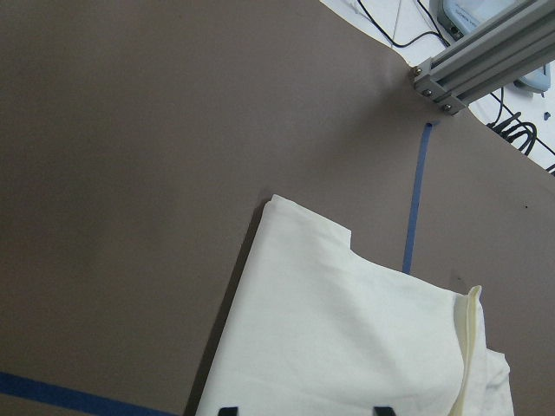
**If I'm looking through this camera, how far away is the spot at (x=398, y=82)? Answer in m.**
The camera is 0.45 m from the spot at (x=398, y=82).

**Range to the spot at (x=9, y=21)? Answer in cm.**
I'd say 26 cm.

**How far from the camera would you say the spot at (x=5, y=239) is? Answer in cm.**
The camera is 23 cm from the spot at (x=5, y=239).

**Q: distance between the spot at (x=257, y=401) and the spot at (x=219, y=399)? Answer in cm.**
Approximately 3 cm.

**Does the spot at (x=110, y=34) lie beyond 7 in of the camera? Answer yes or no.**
yes

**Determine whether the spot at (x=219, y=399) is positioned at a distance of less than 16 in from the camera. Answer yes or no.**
yes

